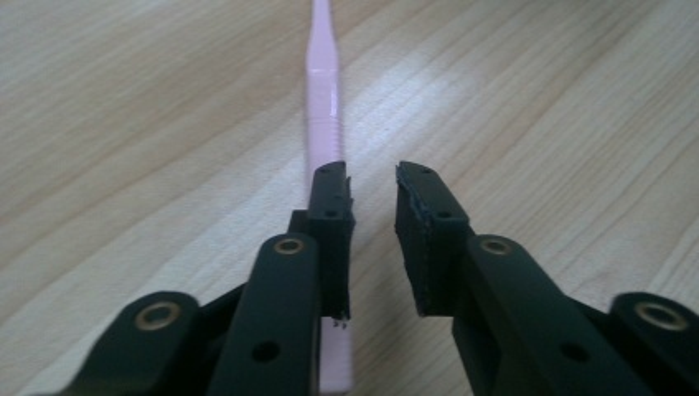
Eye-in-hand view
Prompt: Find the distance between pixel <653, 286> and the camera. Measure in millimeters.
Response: 128 mm.

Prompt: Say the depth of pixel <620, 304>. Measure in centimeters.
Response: 6 cm.

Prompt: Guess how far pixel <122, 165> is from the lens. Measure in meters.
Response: 0.12 m.

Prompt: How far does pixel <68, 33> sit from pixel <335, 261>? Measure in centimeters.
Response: 13 cm.

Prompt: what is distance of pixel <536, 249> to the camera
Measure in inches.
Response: 5 in.

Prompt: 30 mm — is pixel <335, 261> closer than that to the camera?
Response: No.

